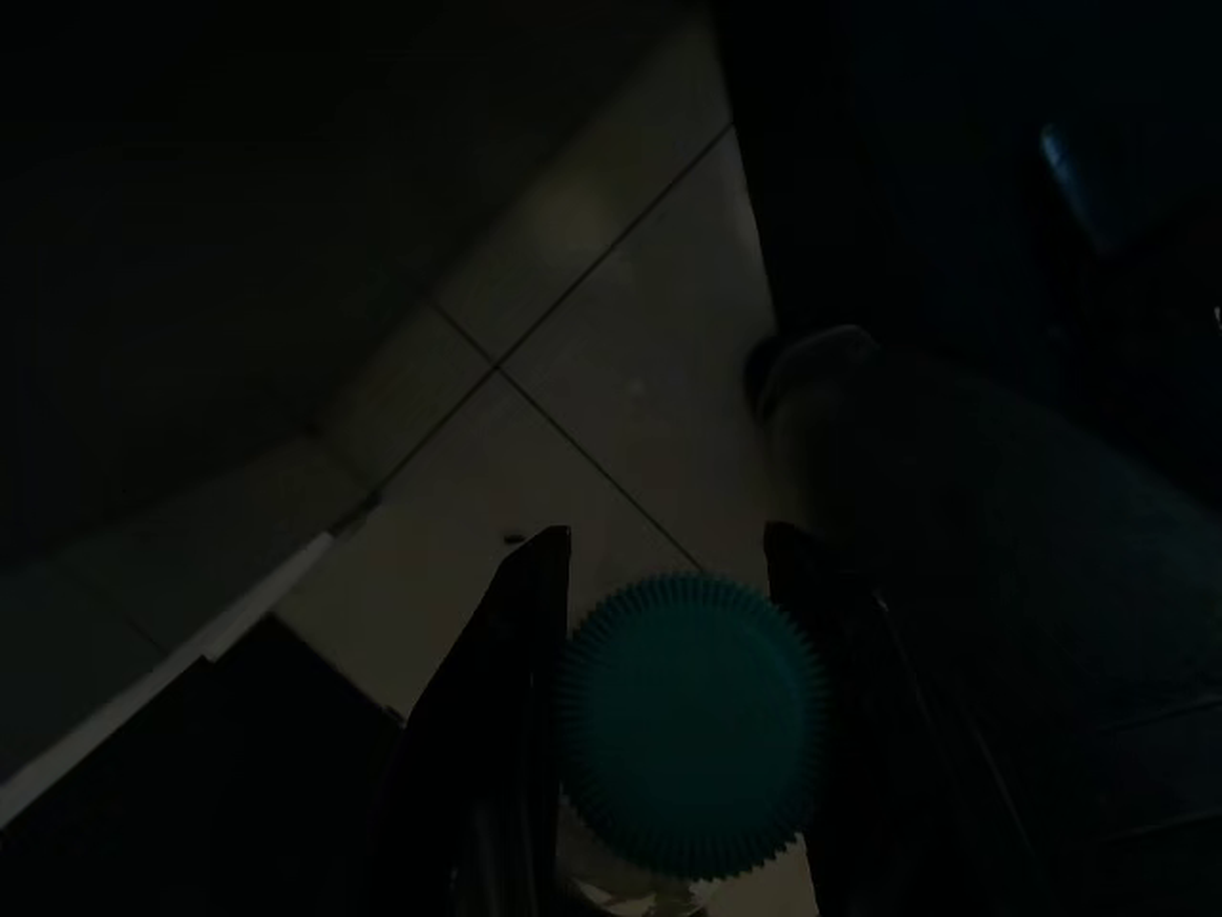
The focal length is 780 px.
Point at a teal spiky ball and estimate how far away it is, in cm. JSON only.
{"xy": [690, 692], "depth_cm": 7.5}
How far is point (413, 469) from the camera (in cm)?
65.1
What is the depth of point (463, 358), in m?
0.628
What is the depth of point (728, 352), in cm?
61.2
